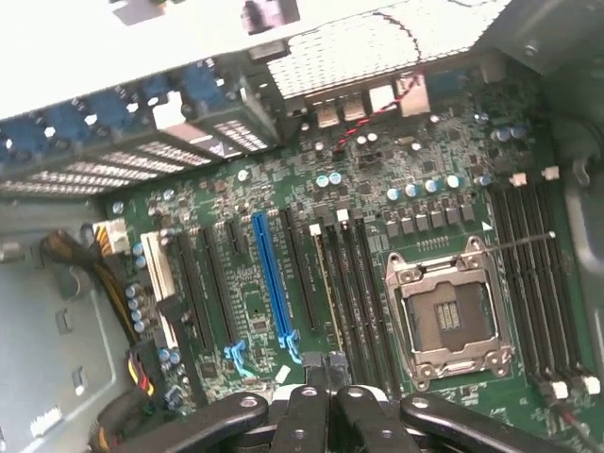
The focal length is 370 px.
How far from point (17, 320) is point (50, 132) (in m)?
0.107

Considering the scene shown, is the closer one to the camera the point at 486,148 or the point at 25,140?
the point at 25,140

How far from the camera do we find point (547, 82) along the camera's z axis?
0.241 meters

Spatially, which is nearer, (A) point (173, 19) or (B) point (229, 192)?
(A) point (173, 19)

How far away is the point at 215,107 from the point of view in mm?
161

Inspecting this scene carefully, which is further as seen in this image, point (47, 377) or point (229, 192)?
point (229, 192)

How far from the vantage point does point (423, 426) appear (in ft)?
0.306

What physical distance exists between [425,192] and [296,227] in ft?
0.307

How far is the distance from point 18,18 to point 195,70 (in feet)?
0.764

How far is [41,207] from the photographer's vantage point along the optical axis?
23.2 cm

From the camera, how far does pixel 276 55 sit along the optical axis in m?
0.137

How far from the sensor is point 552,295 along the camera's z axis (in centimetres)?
25.2

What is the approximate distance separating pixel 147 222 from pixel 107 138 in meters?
0.123

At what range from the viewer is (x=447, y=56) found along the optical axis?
218mm

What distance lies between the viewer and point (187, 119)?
0.164 metres

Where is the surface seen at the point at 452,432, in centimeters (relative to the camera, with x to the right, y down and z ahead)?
(3.6, 4.8, 8.8)

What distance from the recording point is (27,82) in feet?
0.406

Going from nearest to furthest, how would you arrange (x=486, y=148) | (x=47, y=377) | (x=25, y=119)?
(x=25, y=119), (x=47, y=377), (x=486, y=148)

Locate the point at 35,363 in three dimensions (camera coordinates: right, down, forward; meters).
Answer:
(-0.147, 0.073, 0.203)

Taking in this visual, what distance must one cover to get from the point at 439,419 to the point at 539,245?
0.208m

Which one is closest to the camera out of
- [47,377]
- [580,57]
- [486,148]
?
[580,57]

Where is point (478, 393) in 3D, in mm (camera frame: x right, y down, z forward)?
(128, 117, 265)

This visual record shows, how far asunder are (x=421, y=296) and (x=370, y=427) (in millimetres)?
189
